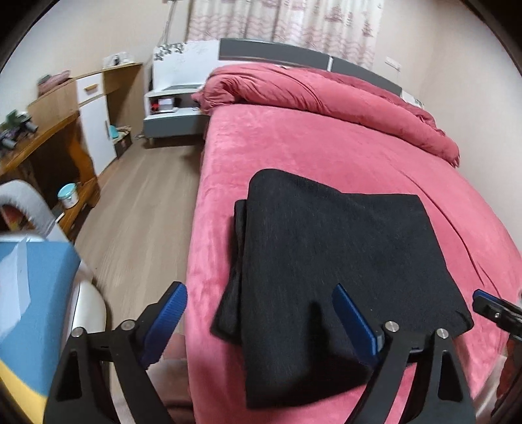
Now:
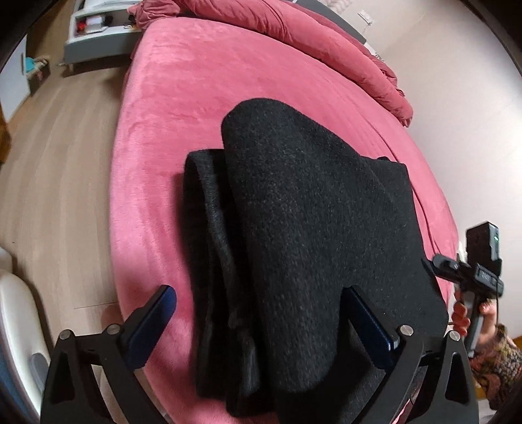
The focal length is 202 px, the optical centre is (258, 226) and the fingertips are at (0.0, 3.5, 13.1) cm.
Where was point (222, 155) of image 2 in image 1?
[246, 204]
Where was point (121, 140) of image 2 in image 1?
[200, 197]
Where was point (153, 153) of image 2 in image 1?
[219, 205]
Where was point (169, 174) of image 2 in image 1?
[227, 216]
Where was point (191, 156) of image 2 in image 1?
[236, 204]
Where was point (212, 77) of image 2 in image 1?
[258, 158]
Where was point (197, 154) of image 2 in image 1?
[238, 202]
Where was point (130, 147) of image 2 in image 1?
[205, 202]
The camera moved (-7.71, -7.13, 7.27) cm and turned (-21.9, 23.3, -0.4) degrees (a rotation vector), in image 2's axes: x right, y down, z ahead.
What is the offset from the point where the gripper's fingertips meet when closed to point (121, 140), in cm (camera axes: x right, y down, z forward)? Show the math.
Same point in image 1: (200, 197)
Lens distortion: too large to triangulate
Depth by eye ≈ 13.6 cm
Right of the camera ≈ -12.2 cm
Down from the camera ≈ -7.7 cm
Offset = (right, down, depth) - fingertips = (-12.2, -7.7, 13.6) - (0.0, 3.5, 13.1) = (-12.2, -11.2, 0.5) cm
Between the fingers? no
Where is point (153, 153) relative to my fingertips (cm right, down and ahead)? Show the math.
Same point in image 1: (219, 205)
Lens distortion: too large to triangulate
Depth by eye ≈ 14.1 cm
Right of the camera ≈ -8.6 cm
Down from the camera ≈ -6.0 cm
Offset = (right, down, depth) - fingertips = (-8.6, -6.0, 14.1) - (0.0, 3.5, 13.1) = (-8.6, -9.5, 1.0) cm
Between the fingers? no
